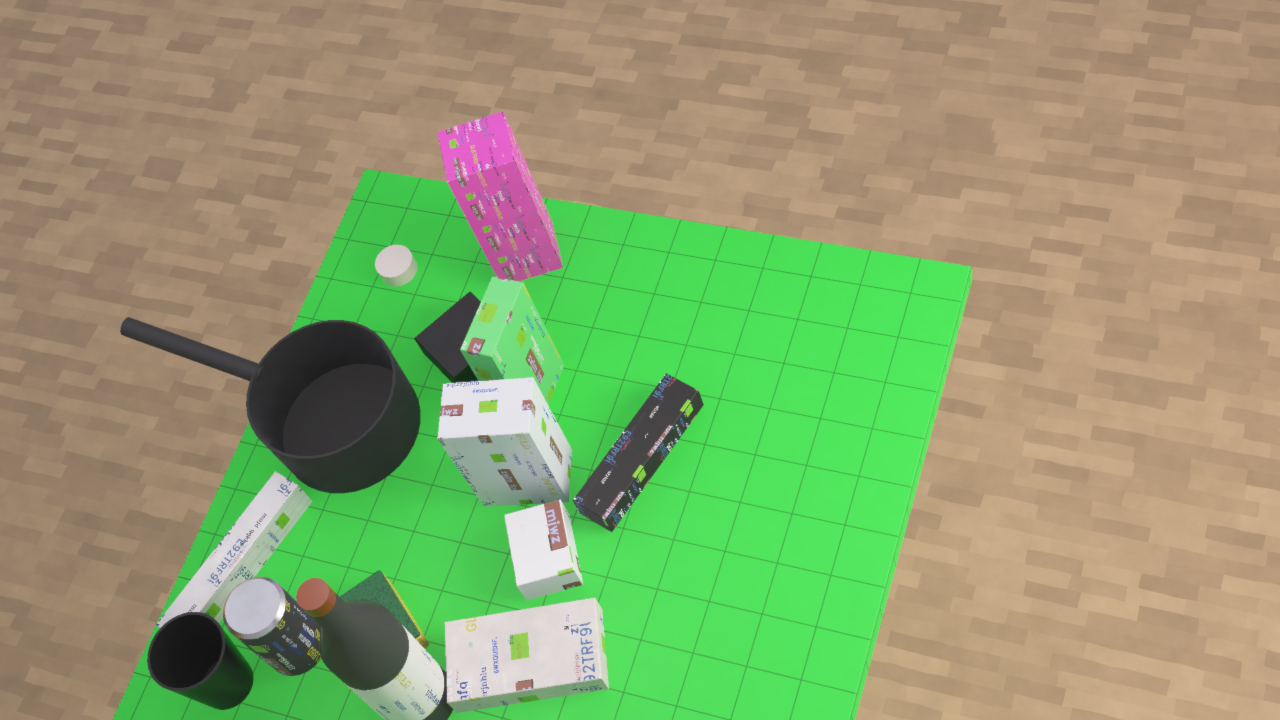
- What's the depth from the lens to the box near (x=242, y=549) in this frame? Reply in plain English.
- From the lens, the box near (x=242, y=549) is about 5.9 ft away.
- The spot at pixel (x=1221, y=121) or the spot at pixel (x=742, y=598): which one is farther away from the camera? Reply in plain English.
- Between the spot at pixel (x=1221, y=121) and the spot at pixel (x=742, y=598), the one lying at greater depth is the spot at pixel (x=1221, y=121).
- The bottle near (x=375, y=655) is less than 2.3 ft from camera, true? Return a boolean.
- False
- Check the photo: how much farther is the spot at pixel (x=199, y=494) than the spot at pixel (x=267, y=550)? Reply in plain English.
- The distance from the camera to the spot at pixel (x=199, y=494) minus the distance to the spot at pixel (x=267, y=550) comes out to 3.8 ft.
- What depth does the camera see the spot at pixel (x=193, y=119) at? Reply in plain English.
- In camera coordinates, the spot at pixel (x=193, y=119) has a depth of 11.2 ft.
